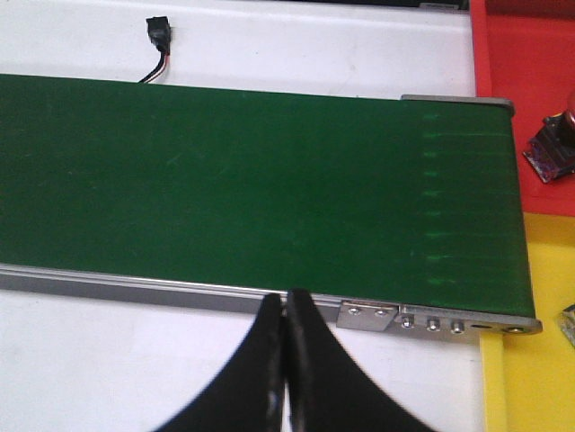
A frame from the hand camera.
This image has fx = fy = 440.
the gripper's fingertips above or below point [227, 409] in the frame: above
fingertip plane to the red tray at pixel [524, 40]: 36 cm
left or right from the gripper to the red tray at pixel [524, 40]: right
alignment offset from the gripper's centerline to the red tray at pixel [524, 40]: right 22 cm, up 7 cm
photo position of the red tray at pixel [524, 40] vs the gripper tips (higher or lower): higher
